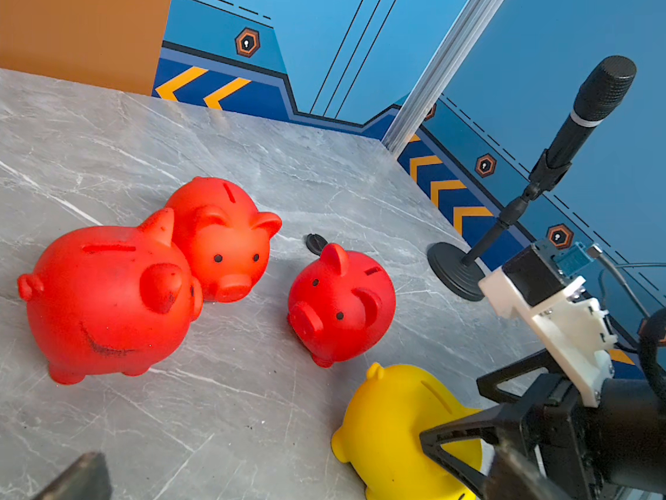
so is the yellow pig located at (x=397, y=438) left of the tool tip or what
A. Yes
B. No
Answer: B.
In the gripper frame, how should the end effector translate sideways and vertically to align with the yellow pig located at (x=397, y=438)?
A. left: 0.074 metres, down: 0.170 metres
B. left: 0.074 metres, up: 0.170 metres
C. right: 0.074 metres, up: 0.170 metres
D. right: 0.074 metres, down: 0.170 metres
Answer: D.
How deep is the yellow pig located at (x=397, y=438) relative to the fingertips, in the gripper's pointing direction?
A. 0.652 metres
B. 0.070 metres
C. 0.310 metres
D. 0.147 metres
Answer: D.
